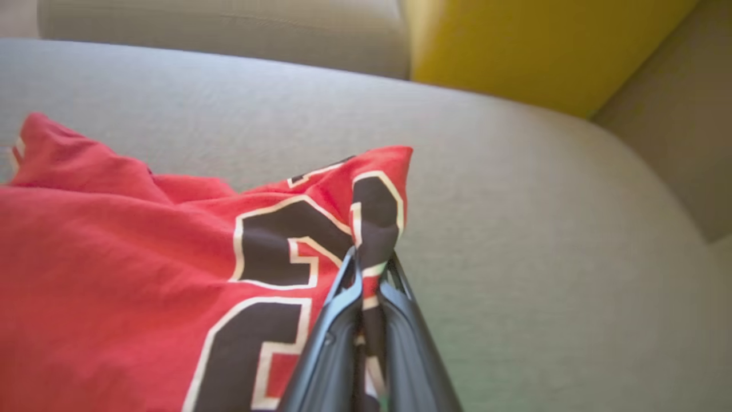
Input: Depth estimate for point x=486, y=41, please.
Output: 39.7 cm
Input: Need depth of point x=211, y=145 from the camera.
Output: 21.0 cm
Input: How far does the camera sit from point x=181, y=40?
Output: 40.2 cm
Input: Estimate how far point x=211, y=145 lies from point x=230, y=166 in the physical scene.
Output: 2.9 cm
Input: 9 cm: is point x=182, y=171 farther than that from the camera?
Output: Yes
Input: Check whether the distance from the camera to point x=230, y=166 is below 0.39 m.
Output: Yes
